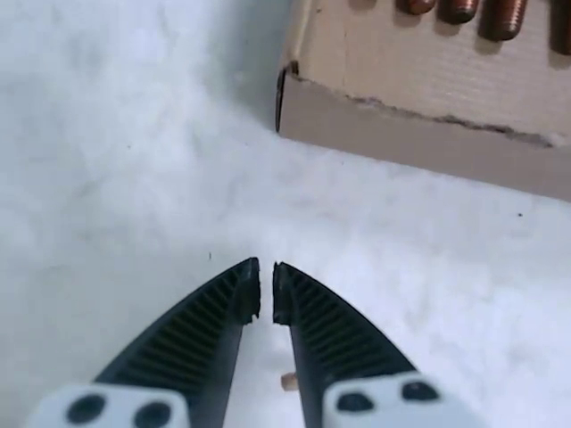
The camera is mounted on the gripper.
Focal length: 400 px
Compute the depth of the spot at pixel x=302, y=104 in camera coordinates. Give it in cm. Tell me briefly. The z-distance from the camera to the spot at pixel x=302, y=104 is 11.0 cm.
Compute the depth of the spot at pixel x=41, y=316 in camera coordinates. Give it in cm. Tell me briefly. The z-distance from the camera to the spot at pixel x=41, y=316 is 13.4 cm.
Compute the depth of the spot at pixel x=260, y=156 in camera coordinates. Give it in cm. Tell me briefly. The z-distance from the camera to the spot at pixel x=260, y=156 is 14.3 cm.
